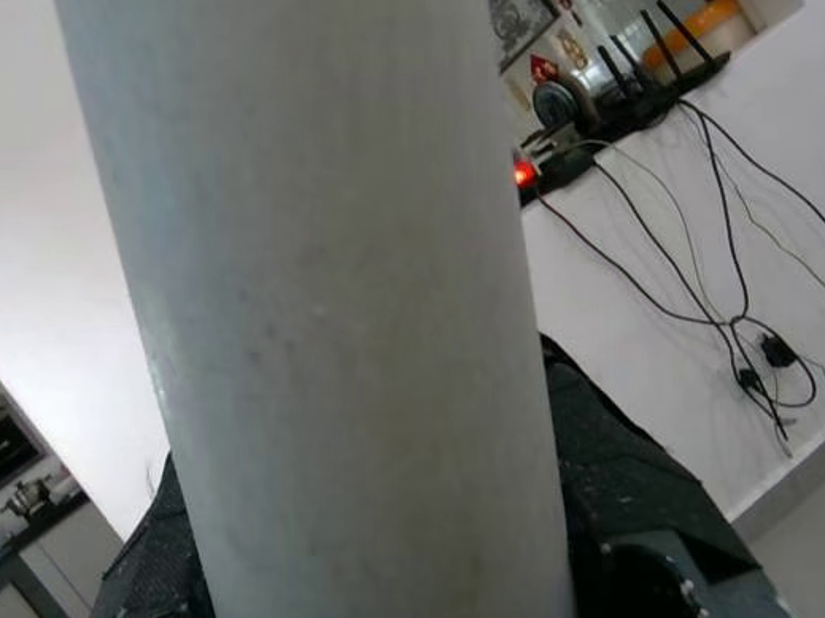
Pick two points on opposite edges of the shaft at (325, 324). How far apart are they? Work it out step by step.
Physical span ≈ 3.5 cm
Opposite edges: (147, 354), (529, 290)
Span in the image = √((529 - 147)² + (354 - 290)²) = 387 px
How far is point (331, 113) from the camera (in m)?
0.054
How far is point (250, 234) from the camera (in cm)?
5.3
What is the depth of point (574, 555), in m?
0.062
